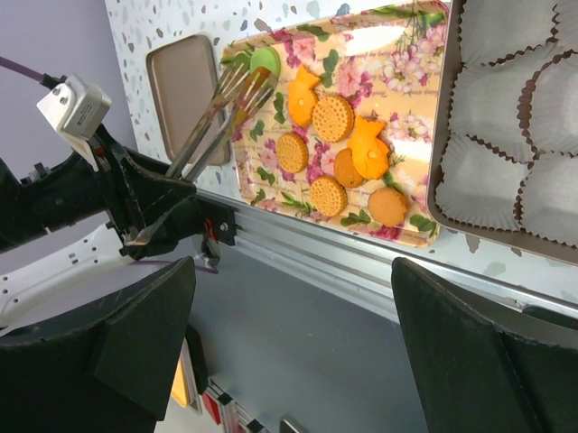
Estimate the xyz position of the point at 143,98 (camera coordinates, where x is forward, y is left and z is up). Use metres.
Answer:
(0.671, 0.291, 0.235)

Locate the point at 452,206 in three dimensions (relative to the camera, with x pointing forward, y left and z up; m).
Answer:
(0.294, -0.130, 0.013)

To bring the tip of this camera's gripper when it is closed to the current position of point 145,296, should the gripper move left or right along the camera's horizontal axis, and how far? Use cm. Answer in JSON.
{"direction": "left", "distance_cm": 4.1}

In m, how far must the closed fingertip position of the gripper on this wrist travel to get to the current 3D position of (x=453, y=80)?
0.204

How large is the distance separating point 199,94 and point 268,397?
565 millimetres

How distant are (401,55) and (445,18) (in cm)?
4.4

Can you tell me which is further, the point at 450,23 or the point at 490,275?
the point at 490,275

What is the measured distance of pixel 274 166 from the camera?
0.469 metres

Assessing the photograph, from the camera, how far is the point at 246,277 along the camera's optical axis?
60.6 centimetres

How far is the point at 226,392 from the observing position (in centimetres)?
82.9

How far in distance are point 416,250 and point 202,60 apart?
39.0 centimetres

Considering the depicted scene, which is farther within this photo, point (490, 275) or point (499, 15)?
point (490, 275)

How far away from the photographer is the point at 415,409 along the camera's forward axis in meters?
0.428

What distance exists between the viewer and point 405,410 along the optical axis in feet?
1.449

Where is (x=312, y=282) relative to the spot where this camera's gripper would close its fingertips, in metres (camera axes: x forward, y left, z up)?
(0.341, -0.025, -0.066)

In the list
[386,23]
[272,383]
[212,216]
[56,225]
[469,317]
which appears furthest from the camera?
[272,383]

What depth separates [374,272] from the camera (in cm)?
41.1

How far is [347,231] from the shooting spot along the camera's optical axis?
0.419 metres

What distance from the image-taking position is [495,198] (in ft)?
0.941

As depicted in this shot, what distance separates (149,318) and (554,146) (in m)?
0.272

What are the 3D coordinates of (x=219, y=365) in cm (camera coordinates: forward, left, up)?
(81.1, 17.7, -33.0)

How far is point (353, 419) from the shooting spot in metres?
0.521

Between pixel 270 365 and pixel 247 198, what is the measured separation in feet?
1.065

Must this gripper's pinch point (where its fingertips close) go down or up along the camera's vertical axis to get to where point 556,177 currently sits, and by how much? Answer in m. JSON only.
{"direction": "up", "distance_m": 0.050}

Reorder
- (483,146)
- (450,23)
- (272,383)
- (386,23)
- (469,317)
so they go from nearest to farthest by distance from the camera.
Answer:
(469,317) < (450,23) < (483,146) < (386,23) < (272,383)

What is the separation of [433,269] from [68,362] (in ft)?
1.132
